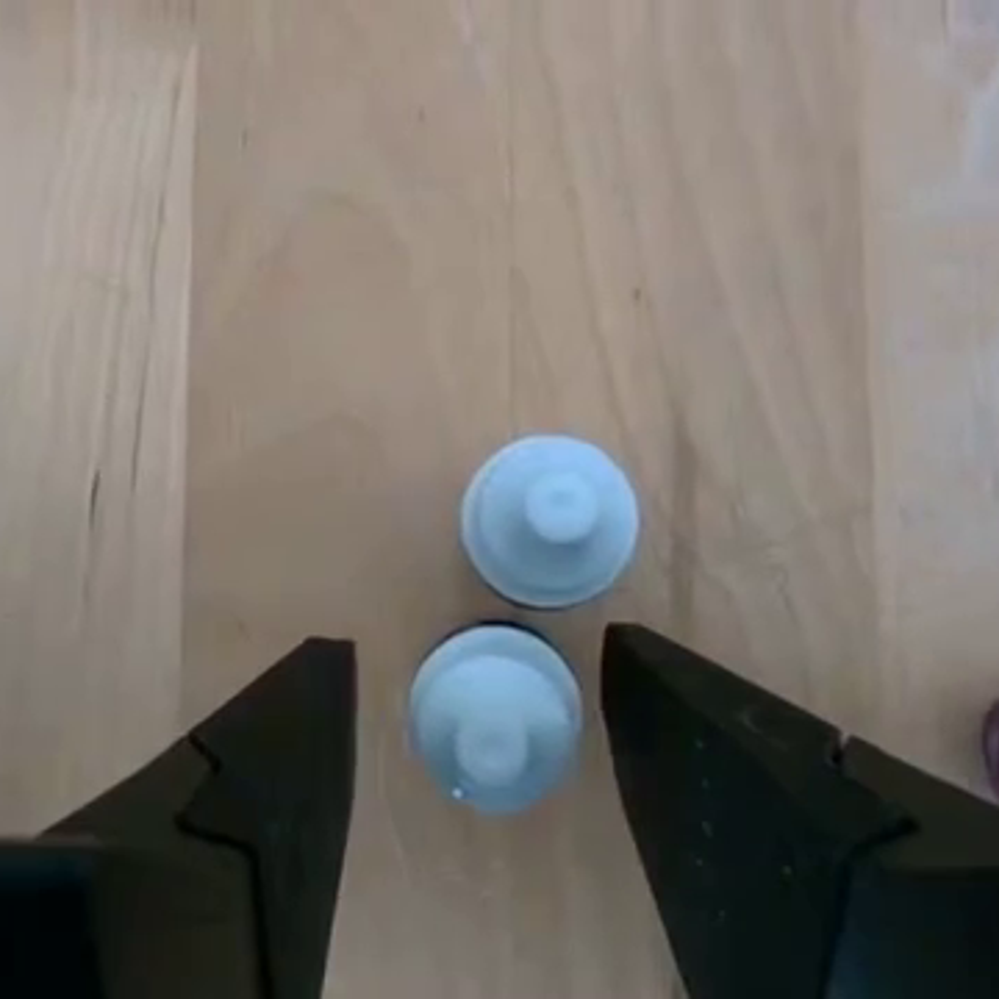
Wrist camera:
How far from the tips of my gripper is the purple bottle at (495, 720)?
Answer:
1.2 inches
